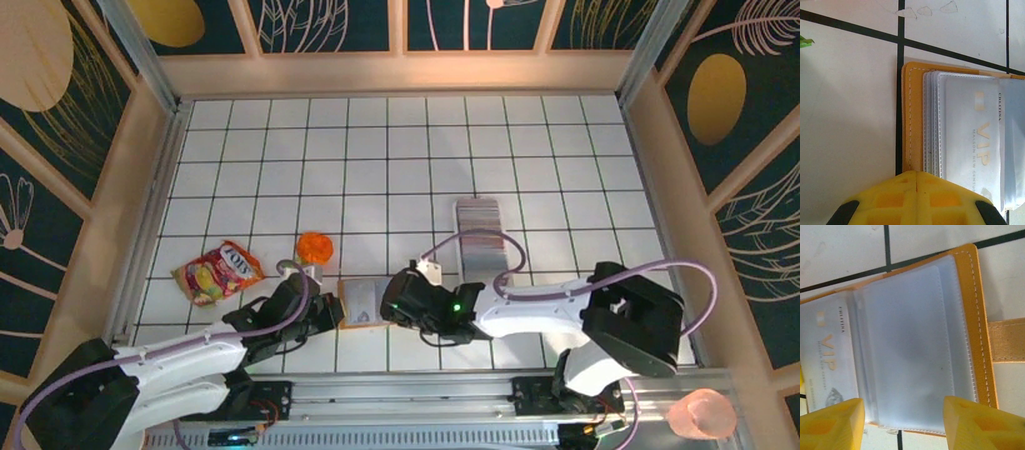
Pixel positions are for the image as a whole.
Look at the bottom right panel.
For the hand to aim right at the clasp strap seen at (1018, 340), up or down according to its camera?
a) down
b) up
b)
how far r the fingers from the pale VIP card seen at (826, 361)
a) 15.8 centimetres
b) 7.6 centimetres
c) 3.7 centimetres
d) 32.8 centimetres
b)
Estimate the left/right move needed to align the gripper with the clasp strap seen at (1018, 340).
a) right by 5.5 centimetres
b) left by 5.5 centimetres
a)
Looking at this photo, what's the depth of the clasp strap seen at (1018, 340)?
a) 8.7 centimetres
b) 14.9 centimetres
a)
